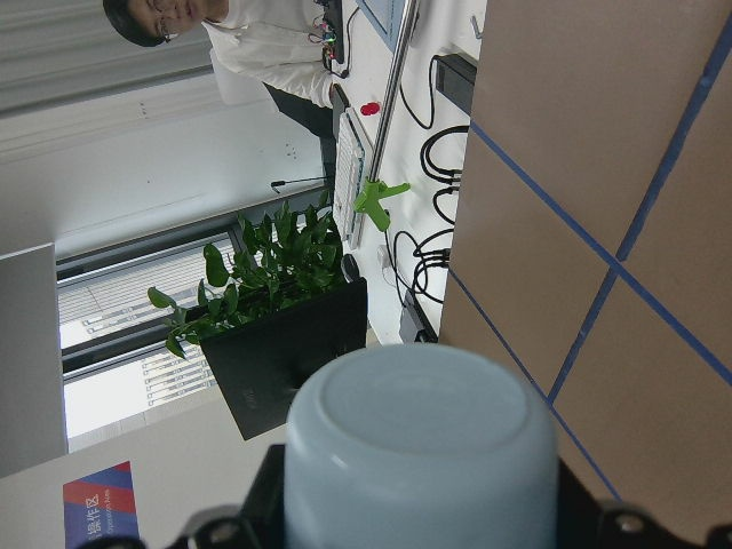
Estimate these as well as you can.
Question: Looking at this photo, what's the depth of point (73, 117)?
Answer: That's 10.4 ft.

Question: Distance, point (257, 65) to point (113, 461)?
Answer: About 6.5 ft.

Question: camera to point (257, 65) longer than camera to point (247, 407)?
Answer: Yep

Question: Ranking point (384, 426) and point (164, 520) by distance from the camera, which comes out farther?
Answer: Point (164, 520) lies farther out.

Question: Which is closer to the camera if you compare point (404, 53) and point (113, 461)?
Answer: Going with point (404, 53).

